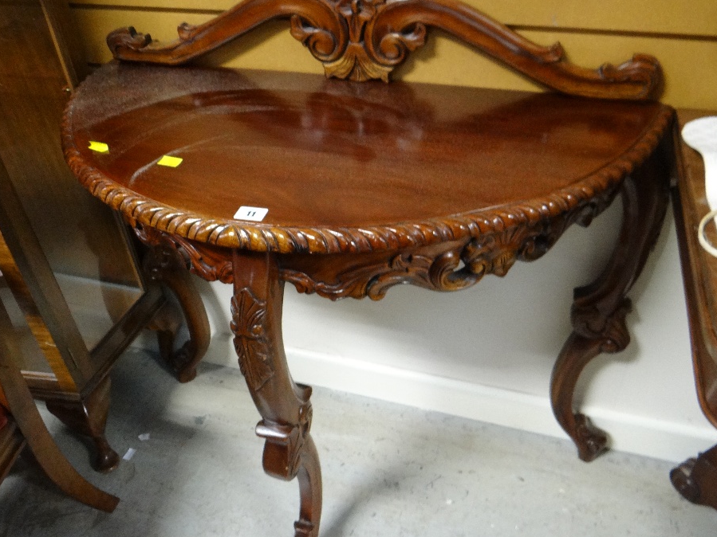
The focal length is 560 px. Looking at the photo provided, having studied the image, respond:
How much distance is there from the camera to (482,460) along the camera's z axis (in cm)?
114

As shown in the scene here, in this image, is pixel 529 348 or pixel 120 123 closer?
pixel 120 123

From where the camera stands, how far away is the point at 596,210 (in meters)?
0.65

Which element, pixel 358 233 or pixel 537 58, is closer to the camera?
pixel 358 233

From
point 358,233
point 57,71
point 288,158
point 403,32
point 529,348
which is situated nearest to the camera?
point 358,233

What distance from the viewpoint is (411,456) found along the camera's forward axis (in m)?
1.15

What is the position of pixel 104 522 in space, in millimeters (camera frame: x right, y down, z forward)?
(-471, 472, 1056)

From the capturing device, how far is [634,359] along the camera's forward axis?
40.4 inches

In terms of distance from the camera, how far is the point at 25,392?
80 cm

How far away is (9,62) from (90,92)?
19 cm

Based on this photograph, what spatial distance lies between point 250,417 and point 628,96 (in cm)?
96

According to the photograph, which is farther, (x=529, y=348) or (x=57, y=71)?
(x=529, y=348)

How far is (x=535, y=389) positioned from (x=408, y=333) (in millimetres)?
286

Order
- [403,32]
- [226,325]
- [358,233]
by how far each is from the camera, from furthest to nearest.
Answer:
1. [226,325]
2. [403,32]
3. [358,233]

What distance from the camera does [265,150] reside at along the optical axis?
2.12 feet

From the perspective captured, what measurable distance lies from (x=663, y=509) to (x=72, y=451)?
1173mm

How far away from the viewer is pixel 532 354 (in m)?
1.09

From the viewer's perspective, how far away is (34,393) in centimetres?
100

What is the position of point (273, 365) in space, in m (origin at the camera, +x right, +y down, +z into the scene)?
(-0.10, 0.11, 0.65)

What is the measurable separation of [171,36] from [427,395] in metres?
0.85

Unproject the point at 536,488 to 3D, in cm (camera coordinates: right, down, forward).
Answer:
(34, 43, 108)

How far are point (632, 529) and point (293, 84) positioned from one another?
97 cm

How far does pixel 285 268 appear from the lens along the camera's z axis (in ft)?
1.95
